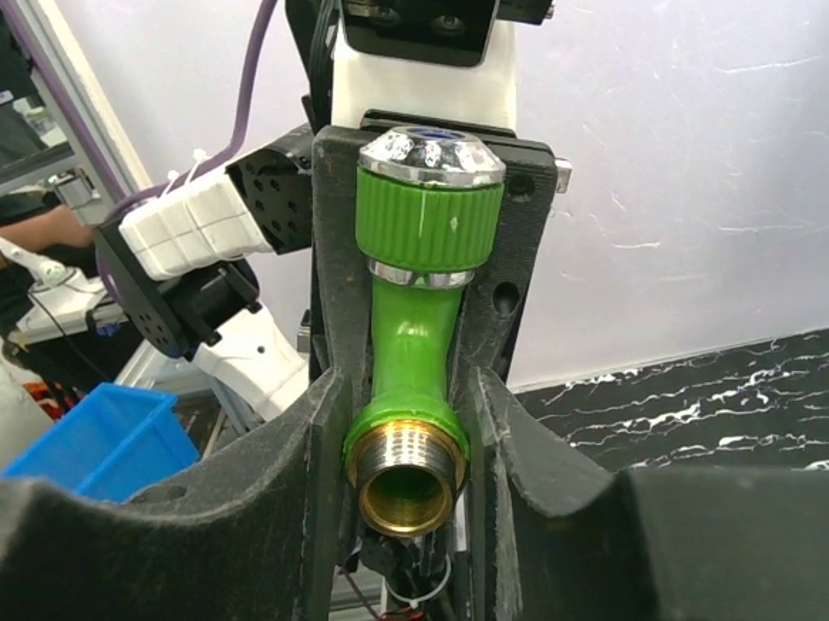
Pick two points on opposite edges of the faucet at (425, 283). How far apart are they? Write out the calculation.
True span ~ 9.5 cm
Endpoints: (412, 537), (433, 130)
Span in pixels = sqrt((433 - 412)**2 + (537 - 130)**2) = 408 px
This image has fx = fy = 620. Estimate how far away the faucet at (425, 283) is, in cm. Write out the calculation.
Depth = focal length * true span / span in pixels = 620 * 9.5 / 408 = 14.4 cm
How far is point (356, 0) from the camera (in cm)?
16.8
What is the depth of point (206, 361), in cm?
50.6
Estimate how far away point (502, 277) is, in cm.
18.5
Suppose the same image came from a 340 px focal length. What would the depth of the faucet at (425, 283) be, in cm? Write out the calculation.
Depth = focal length * true span / span in pixels = 340 * 9.5 / 408 = 7.9 cm
